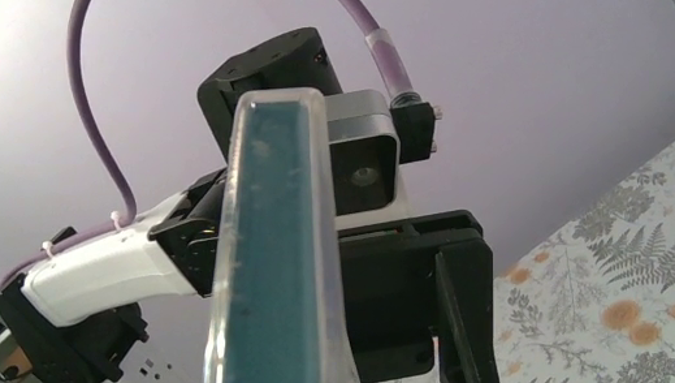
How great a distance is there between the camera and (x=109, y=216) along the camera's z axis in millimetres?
794

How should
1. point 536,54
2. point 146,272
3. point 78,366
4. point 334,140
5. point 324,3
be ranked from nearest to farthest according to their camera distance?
point 334,140 < point 146,272 < point 78,366 < point 324,3 < point 536,54

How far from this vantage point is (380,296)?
0.23m

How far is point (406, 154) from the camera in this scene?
0.21 metres

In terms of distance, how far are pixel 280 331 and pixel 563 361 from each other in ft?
2.10

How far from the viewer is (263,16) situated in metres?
0.74

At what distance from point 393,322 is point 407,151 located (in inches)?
3.03

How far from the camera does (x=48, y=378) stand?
1.609ft

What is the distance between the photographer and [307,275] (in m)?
0.07

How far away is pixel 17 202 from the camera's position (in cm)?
77.6

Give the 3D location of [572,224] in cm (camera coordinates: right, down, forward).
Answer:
(32.7, 4.7, 80.1)

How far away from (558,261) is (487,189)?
15.0 cm

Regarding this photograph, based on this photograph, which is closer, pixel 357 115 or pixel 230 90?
pixel 357 115

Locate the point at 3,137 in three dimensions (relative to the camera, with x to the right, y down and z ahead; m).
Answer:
(-0.465, -0.075, 0.746)

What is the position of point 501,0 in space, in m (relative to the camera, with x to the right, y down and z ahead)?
(0.217, -0.253, 0.774)

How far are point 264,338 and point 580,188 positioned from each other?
2.897ft

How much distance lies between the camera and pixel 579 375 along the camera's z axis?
59.5 cm

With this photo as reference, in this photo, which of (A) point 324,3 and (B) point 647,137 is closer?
(A) point 324,3

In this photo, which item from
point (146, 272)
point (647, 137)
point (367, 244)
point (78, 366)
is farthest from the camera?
point (647, 137)

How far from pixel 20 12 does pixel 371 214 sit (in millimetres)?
670

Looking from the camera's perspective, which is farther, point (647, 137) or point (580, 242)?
point (647, 137)

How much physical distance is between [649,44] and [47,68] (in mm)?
825

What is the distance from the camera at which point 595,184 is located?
863mm
